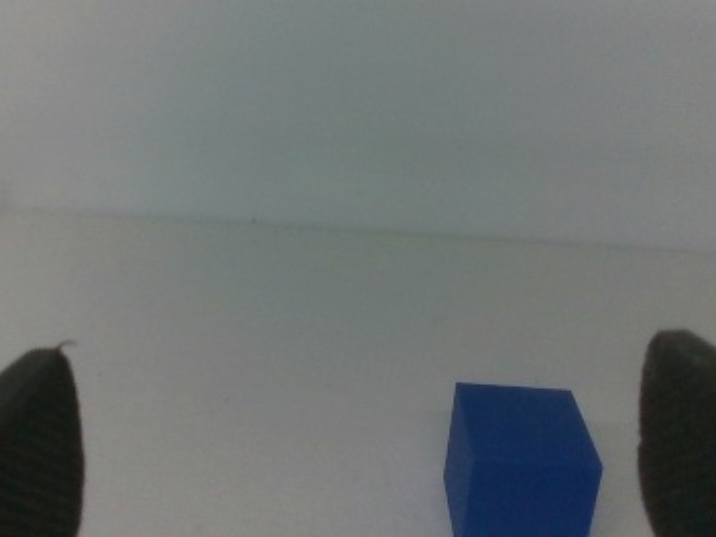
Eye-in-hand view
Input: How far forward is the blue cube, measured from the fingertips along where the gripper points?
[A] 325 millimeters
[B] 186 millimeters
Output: B
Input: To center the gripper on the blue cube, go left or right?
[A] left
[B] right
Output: B
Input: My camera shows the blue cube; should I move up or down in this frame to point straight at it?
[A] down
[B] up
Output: A
